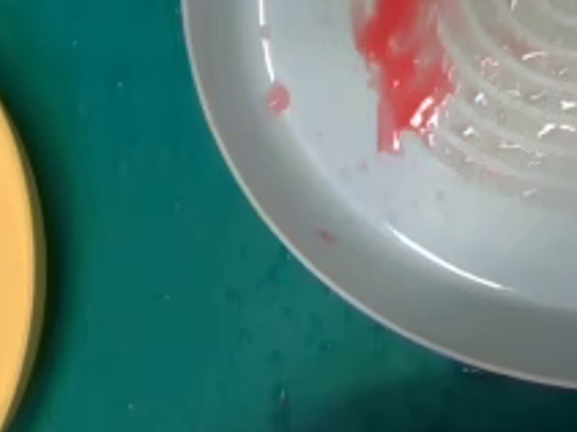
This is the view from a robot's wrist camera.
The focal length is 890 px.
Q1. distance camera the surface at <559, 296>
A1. 209 millimeters

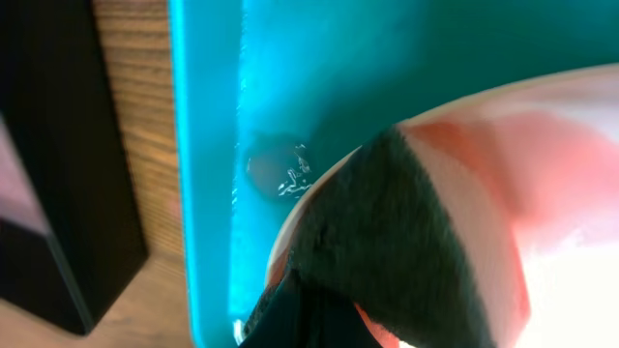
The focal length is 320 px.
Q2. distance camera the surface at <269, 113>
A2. 107 millimeters

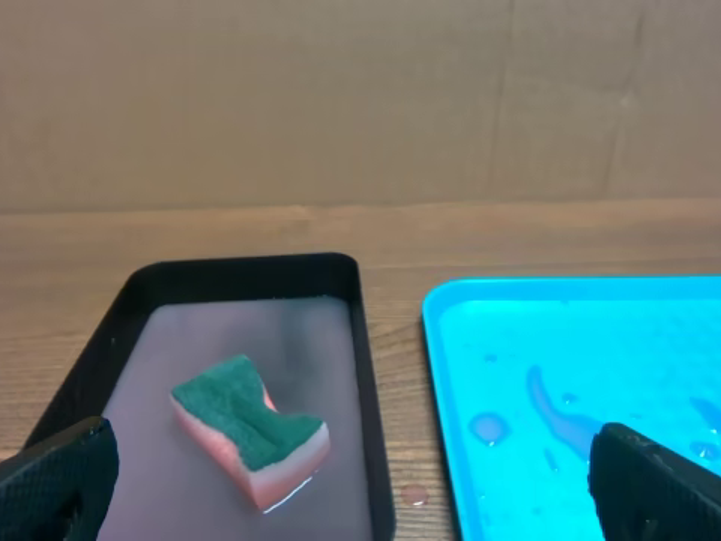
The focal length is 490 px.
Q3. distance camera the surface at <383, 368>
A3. 354 millimeters

